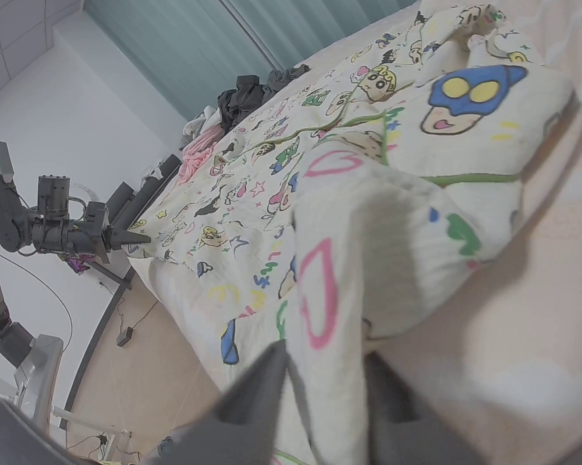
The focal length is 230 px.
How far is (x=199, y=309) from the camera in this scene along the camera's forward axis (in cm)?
18.4

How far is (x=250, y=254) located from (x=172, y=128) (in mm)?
3048

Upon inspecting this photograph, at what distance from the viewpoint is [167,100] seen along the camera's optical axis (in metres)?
2.387

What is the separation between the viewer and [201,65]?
1811 mm

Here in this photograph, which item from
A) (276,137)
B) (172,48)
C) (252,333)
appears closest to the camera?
(252,333)

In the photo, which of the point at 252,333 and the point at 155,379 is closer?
the point at 252,333

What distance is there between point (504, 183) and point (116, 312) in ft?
9.992

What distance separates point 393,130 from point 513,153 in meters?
0.059

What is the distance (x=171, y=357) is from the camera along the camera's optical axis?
964 mm

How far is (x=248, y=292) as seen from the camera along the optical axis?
140 mm

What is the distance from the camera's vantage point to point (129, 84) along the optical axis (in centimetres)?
205.4

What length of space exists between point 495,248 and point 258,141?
0.421 m

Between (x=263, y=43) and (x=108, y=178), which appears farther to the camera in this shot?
(x=108, y=178)

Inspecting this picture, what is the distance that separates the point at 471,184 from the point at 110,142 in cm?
311.1

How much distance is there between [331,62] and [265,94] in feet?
1.028

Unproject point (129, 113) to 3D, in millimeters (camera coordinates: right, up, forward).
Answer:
(-1924, 1361, 2156)

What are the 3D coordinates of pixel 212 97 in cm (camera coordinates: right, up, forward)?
(-85.5, 141.0, 211.8)

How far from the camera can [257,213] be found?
209mm

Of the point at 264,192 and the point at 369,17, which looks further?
the point at 369,17

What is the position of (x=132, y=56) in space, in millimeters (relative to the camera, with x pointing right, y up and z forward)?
(-1919, 2016, 1912)

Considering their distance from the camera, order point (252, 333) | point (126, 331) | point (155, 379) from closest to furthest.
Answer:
point (252, 333) → point (155, 379) → point (126, 331)

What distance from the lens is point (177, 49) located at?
171.2 cm

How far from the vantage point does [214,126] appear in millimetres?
847
